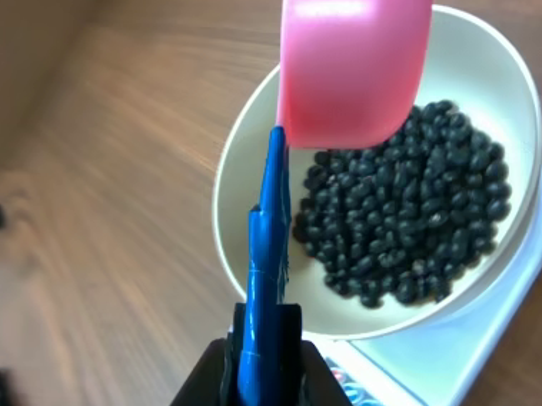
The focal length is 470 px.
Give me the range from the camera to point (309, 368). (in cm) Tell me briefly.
Point (309, 368) sits 7.8 cm from the camera.
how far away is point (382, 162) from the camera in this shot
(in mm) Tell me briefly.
In this image, the depth of point (382, 162) is roughly 259 mm.
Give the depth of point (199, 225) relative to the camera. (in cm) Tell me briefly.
The distance from the camera to point (199, 225) is 43.1 cm.
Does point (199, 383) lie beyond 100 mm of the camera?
Nope.
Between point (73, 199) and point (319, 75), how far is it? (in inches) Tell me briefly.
As the crow flies, point (319, 75) to point (73, 199) is 22.5 in.
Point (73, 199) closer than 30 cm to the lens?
Nope.
